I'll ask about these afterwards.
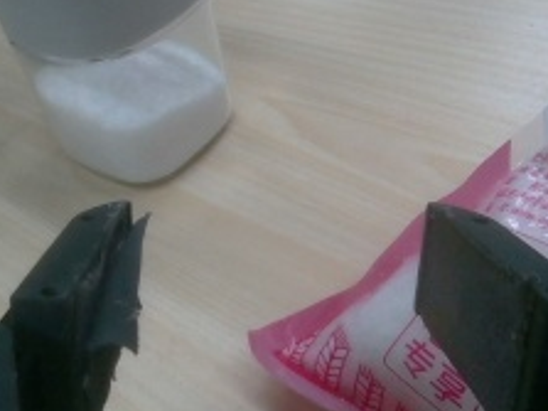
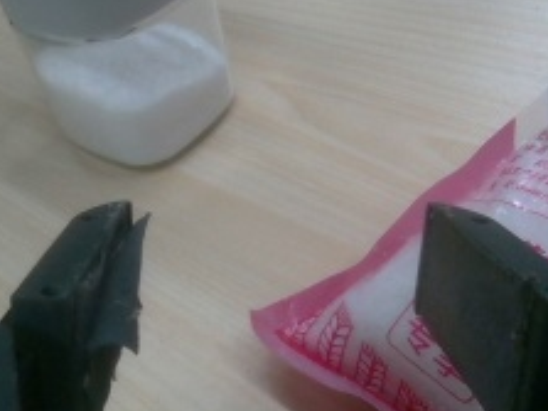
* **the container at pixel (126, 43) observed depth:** 19.1 centimetres
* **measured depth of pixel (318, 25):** 29.6 centimetres
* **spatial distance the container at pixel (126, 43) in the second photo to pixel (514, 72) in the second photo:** 17.4 centimetres
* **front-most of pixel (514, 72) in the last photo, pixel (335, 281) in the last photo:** pixel (335, 281) in the last photo
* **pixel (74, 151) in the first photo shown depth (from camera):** 23.7 centimetres
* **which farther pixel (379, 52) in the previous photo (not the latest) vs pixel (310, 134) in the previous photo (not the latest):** pixel (379, 52) in the previous photo (not the latest)
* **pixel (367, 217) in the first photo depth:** 21.1 centimetres
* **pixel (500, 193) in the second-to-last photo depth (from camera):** 15.5 centimetres
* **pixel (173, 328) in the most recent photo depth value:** 18.0 centimetres
